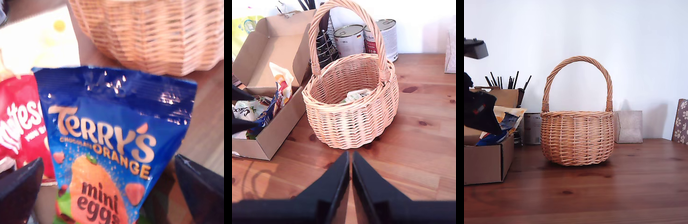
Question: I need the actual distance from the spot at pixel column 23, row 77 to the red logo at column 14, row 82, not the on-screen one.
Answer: About 0.4 in

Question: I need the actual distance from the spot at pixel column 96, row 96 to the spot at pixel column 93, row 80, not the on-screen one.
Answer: About 0.4 in

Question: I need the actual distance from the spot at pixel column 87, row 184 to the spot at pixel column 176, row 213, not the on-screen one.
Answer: About 3.4 in

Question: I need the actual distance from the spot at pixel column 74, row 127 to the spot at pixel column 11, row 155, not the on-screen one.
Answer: About 3.9 in

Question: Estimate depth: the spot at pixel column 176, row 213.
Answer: About 7.9 in

